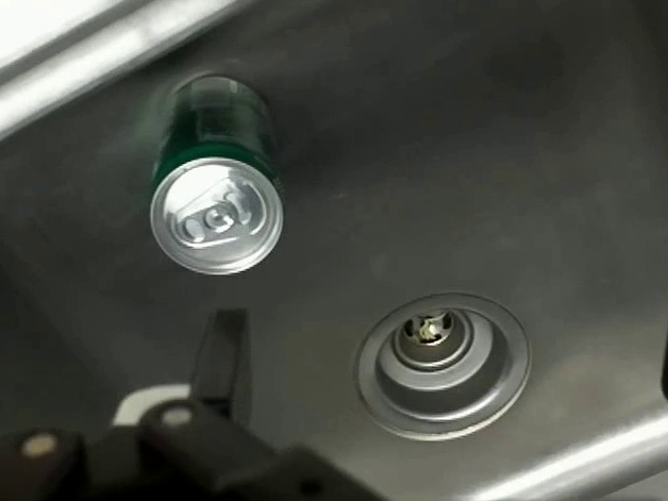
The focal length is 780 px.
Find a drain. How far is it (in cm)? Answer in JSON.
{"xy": [444, 365], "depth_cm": 50.9}
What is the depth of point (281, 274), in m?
0.456
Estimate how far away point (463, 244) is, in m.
0.455
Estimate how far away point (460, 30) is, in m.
0.390
